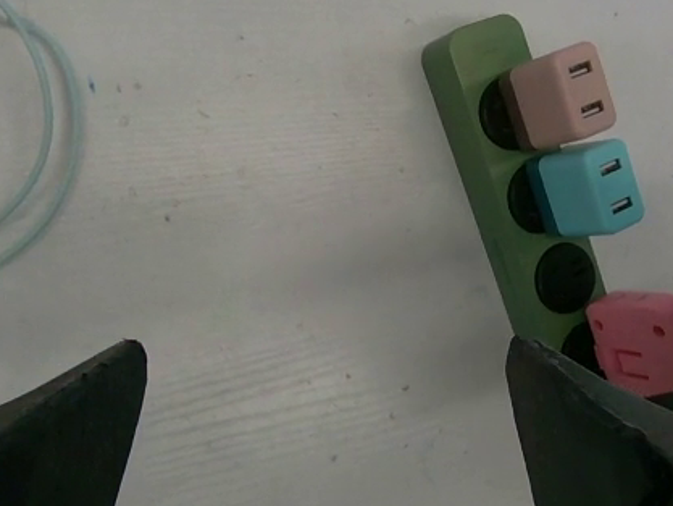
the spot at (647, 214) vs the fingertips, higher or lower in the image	Higher.
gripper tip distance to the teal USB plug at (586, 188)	7 inches.
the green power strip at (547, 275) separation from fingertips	8 inches.
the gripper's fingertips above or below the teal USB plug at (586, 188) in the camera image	Below.
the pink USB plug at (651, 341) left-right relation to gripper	Right.
